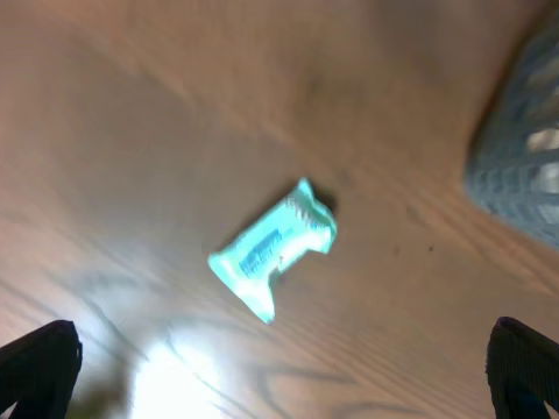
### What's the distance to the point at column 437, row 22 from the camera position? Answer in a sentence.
The depth of the point at column 437, row 22 is 0.400 metres.

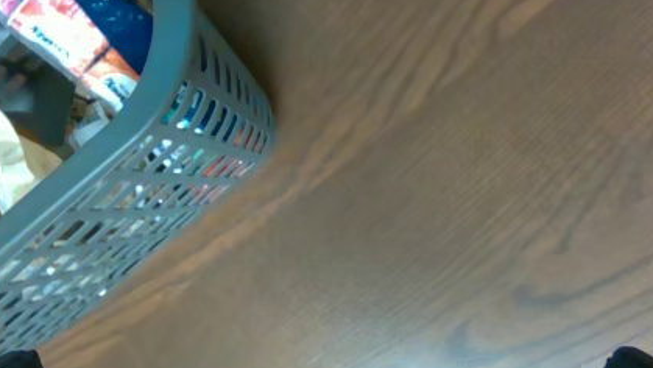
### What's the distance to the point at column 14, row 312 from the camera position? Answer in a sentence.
The depth of the point at column 14, row 312 is 0.352 metres.

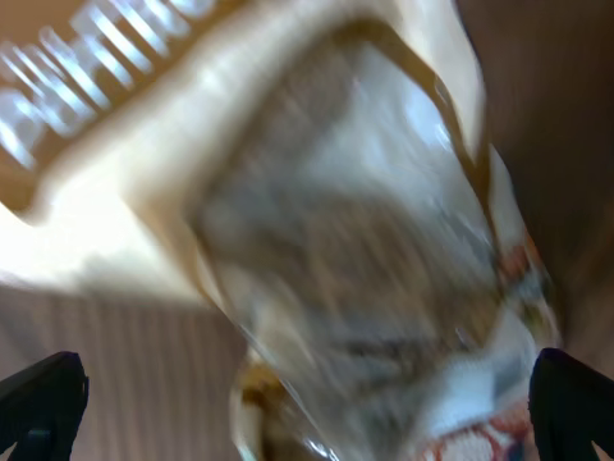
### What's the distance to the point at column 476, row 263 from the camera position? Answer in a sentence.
The depth of the point at column 476, row 263 is 0.119 metres.

